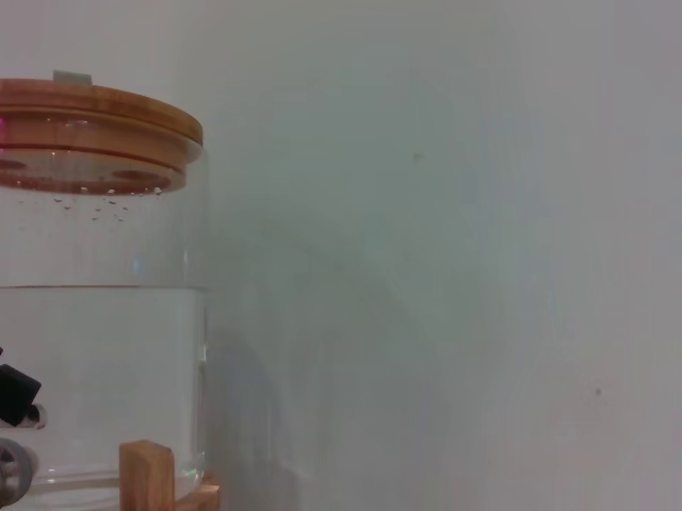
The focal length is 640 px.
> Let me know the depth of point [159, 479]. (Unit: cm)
approximately 30.7 cm
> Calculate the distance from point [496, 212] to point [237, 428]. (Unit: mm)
approximately 255 mm
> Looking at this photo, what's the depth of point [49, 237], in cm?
approximately 32.8 cm
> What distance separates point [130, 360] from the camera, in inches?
approximately 13.3 in
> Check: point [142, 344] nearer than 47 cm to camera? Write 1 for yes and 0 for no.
1
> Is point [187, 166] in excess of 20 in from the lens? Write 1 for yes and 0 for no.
0
